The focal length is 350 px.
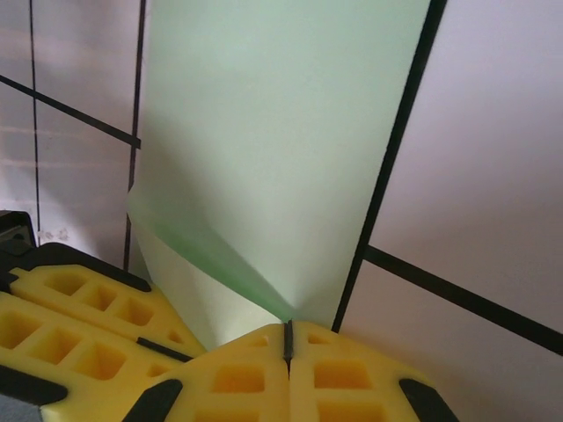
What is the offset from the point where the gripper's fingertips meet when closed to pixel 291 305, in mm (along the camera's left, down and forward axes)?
(-1, -8, 6)

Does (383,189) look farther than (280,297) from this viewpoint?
No

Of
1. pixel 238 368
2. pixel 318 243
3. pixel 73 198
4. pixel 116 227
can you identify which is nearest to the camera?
pixel 238 368

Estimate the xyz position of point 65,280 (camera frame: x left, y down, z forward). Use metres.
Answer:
(0.070, 0.021, 0.112)

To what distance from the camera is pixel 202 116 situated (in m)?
0.11

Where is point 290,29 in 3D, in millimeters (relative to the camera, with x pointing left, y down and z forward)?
(-2, -46, 87)

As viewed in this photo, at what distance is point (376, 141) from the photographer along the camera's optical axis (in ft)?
0.26

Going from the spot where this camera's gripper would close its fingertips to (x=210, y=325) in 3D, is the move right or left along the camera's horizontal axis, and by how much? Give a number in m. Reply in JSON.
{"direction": "left", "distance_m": 0.024}

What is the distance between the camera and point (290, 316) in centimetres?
10.0

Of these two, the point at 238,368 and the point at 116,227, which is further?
the point at 116,227

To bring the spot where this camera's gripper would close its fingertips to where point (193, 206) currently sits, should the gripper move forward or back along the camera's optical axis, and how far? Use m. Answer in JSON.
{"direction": "forward", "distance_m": 0.026}

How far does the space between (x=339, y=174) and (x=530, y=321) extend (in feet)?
0.16

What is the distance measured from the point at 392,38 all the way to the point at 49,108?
0.592 ft

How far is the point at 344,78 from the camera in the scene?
0.263ft

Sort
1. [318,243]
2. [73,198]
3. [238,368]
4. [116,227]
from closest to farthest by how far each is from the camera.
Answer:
[238,368], [318,243], [116,227], [73,198]

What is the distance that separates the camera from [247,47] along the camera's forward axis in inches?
3.76

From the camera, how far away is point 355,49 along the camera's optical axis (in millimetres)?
78

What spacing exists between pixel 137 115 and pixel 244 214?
0.210 feet

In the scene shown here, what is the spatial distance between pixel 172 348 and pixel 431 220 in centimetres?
8.0

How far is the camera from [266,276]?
0.338 feet

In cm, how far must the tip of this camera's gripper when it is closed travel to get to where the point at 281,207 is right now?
3.7

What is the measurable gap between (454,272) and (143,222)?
0.361 ft

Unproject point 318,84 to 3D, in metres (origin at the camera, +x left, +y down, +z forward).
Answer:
(-0.009, -0.032, 0.084)

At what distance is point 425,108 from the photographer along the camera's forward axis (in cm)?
7.1

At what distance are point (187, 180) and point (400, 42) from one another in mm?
78

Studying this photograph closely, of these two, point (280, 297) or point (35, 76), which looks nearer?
point (280, 297)

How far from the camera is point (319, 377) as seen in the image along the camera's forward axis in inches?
2.83
